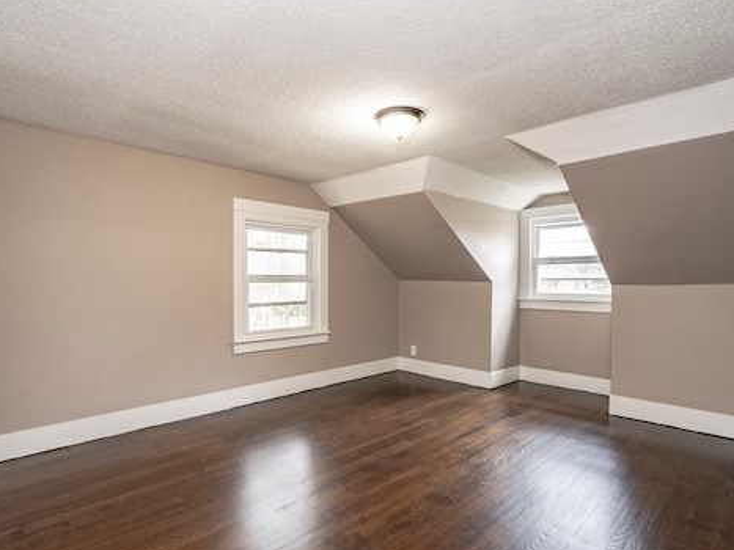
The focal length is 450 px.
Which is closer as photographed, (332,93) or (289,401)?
(332,93)

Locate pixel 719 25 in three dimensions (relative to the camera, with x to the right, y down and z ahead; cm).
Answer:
(154, -109, 212)

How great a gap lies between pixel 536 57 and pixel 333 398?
141 inches

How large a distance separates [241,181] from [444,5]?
9.70 feet

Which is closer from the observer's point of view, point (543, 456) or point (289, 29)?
point (289, 29)

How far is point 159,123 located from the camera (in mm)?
3178

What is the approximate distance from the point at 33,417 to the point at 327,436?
7.10ft

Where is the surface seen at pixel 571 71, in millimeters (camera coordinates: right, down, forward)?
(1089, -1086, 2533)

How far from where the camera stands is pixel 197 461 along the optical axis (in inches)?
120

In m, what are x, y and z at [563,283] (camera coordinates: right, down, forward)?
(2.28, 0.11, 5.40)

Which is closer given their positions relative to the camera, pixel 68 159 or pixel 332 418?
pixel 68 159

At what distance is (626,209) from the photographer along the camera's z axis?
364 centimetres

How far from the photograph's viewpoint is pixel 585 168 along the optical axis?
11.4 ft

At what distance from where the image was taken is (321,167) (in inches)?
173

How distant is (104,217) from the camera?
3532 mm

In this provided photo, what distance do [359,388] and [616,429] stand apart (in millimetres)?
2529

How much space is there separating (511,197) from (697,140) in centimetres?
238

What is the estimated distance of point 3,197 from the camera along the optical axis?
305 cm

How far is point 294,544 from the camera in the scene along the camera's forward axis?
212 cm

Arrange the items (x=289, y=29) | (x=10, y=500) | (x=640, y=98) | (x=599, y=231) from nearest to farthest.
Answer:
(x=289, y=29)
(x=10, y=500)
(x=640, y=98)
(x=599, y=231)

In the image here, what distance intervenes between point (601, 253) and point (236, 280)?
335cm

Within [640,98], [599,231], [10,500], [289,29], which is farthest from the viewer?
[599,231]

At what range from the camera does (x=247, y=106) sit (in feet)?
9.53
